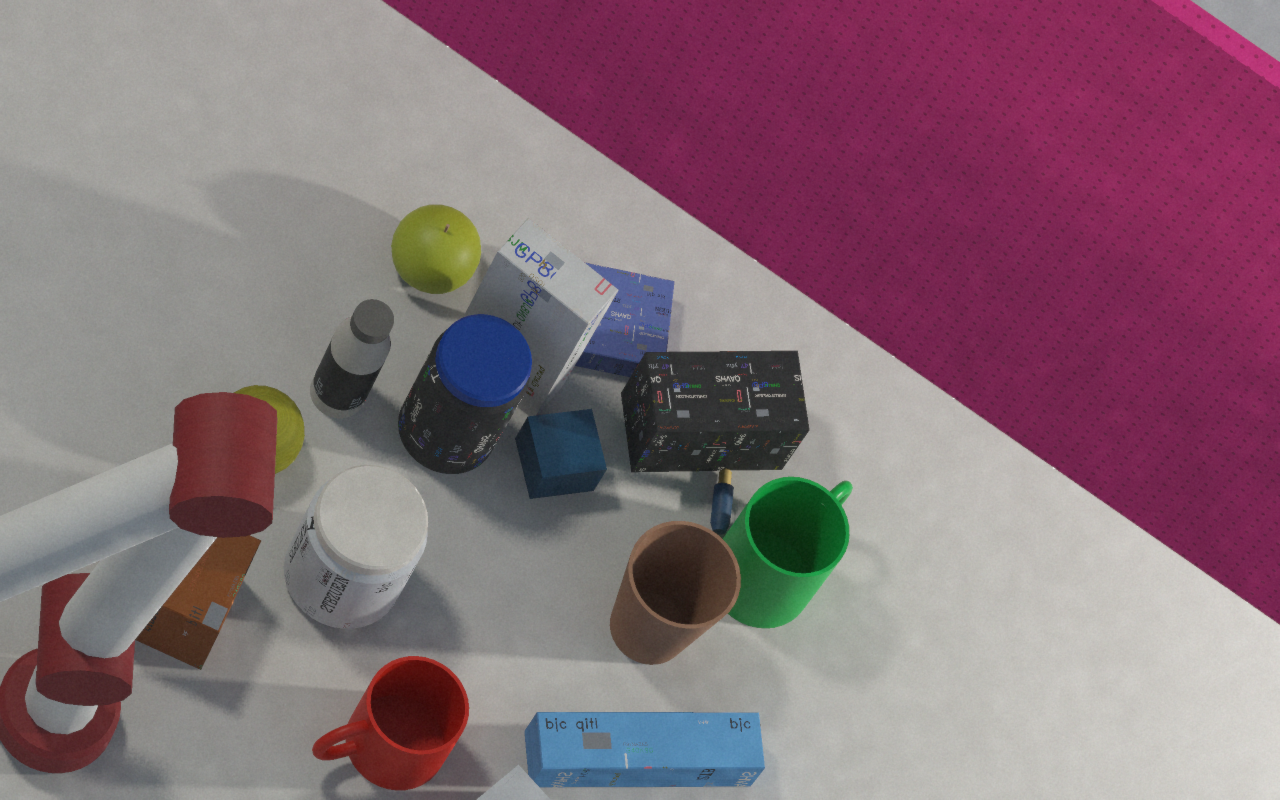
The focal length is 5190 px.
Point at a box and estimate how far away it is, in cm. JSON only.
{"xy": [644, 749], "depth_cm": 377.1}
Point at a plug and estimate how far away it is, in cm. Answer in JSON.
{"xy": [722, 503], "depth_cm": 389.9}
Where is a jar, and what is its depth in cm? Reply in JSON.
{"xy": [465, 394], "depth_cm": 374.8}
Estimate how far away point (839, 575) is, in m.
3.92
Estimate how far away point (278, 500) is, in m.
3.82
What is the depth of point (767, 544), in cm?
390.7
